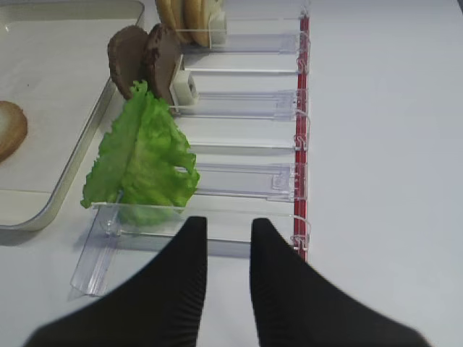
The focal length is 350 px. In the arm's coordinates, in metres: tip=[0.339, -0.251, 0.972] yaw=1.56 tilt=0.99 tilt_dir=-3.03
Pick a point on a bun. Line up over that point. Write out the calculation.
Bun: at (13, 121)
Spot straight below the gripper: (274, 327)
Offset right in the image: about -0.271 m
Offset up in the image: about 0.213 m
Image right, in the arm's axes = (cos(yaw), sin(yaw)) = (cos(1.56), sin(1.56)) = (0.011, 1.000)
Image up, in the arm's axes = (-sin(yaw), cos(yaw)) = (-1.000, 0.011)
Move = offset right * image right + offset up * image up = -0.271 * (0.011, 1.000) + 0.213 * (-1.000, 0.011) = (-0.216, -0.269) m
Goal = tip + move = (0.339, -0.251) + (-0.216, -0.269) = (0.123, -0.520) m
Length of the move = sqrt((-0.216)^2 + (-0.269)^2) = 0.345 m
Already lined up (within 0.02 m)? 0.345 >= 0.02, so no
